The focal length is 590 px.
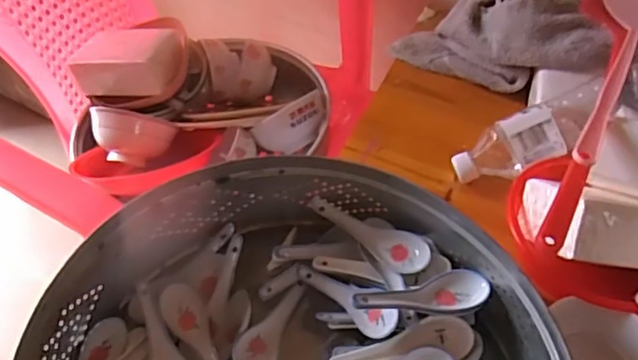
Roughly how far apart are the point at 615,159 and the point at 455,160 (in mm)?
173

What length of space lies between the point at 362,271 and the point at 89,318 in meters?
0.244

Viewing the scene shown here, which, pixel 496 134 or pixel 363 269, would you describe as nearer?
pixel 363 269

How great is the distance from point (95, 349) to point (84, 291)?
0.058 metres

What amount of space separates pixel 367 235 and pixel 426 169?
0.139 m

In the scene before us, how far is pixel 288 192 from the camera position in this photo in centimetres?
57.6

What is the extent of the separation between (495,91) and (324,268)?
32.5 centimetres

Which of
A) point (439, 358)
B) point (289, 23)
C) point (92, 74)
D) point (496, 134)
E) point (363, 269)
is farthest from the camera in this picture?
point (289, 23)

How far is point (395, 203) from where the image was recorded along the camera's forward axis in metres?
0.549

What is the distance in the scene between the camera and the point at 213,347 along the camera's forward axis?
520 millimetres

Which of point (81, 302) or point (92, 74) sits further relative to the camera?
point (92, 74)

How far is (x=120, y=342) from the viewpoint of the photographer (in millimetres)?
528

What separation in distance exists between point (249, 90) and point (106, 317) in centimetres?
42.5

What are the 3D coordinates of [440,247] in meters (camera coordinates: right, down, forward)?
(0.113, 0.063, 0.546)

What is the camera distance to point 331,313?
1.772 feet

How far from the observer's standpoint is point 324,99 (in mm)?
812

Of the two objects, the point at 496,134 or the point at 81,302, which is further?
the point at 496,134

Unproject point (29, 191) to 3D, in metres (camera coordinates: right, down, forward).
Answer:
(-0.285, 0.011, 0.579)

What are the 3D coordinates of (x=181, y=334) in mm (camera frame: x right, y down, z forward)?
(-126, 141, 536)

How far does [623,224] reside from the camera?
0.502 meters

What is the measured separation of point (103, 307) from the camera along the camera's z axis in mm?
527

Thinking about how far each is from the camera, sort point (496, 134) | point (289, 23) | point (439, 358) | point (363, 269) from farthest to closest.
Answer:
1. point (289, 23)
2. point (496, 134)
3. point (363, 269)
4. point (439, 358)

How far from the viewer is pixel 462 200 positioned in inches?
25.41
